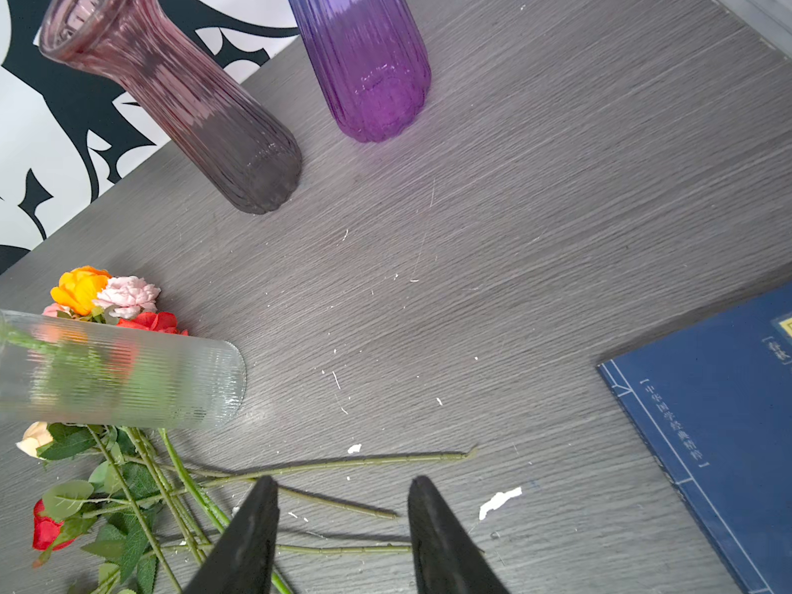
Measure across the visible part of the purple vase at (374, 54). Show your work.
Real span ≈ 9.6 cm
Endpoints: (317, 76), (420, 37)
Apparent span = √((420 − 317)² + (76 − 37)²) = 110 px
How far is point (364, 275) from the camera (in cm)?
32.4
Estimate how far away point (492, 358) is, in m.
0.256
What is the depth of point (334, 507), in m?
0.279
